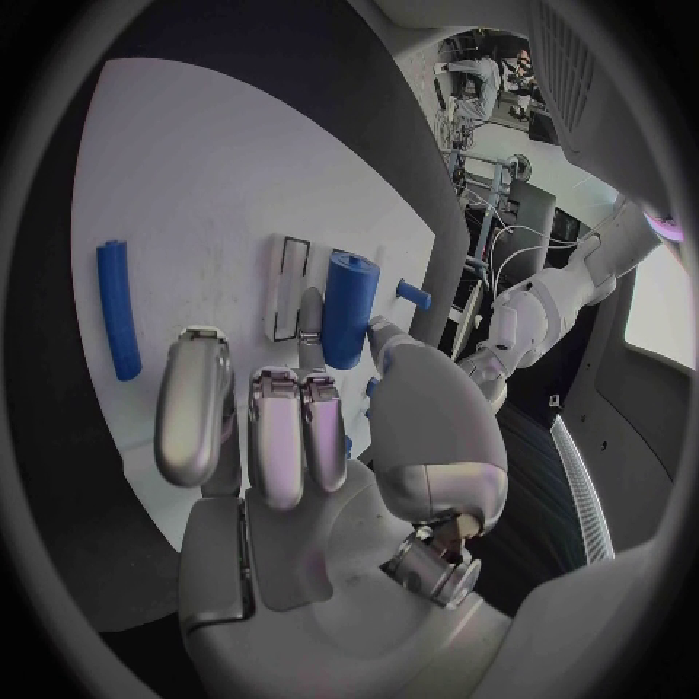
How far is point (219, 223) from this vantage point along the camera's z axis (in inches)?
3.28

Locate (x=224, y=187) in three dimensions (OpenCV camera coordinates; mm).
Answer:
(-63, -68, 78)

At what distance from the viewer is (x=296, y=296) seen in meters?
0.125

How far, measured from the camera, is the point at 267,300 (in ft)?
0.406

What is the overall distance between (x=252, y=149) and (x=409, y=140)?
0.602 feet

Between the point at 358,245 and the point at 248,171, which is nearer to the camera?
the point at 248,171

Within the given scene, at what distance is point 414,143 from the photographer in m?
0.174

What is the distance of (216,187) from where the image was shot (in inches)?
2.93

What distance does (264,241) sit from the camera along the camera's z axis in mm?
107

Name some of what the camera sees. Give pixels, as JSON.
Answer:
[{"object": "blue cylinder", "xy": [348, 305]}]

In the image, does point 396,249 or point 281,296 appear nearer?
point 281,296

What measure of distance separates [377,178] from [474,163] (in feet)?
9.995

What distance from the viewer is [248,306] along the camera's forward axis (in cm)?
11.5

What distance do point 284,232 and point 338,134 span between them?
0.246ft

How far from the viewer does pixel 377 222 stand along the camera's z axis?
0.573 ft

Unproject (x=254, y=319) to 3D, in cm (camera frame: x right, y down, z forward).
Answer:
(-6.1, -1.6, 12.1)

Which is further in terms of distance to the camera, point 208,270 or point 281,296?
point 281,296

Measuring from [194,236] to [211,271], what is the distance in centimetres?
1.9
